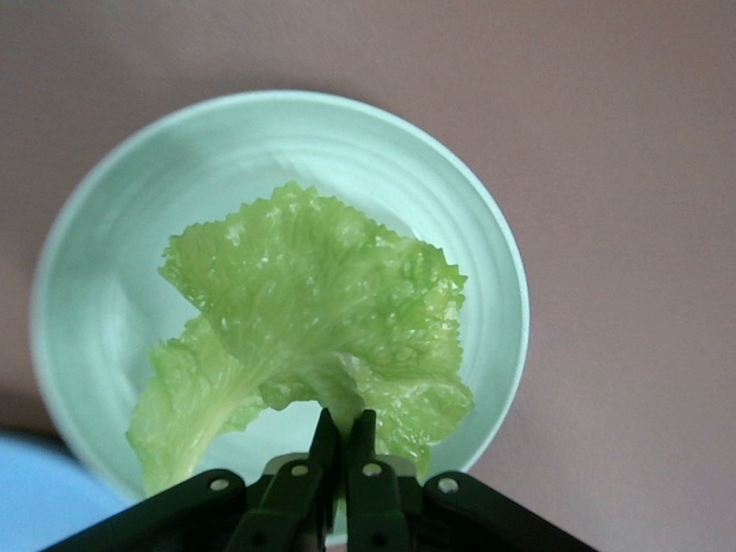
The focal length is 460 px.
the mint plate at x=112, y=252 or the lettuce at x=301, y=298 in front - the lettuce
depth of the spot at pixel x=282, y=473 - 0.12 m
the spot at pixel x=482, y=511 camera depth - 0.10 m
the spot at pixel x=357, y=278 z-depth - 0.16 m
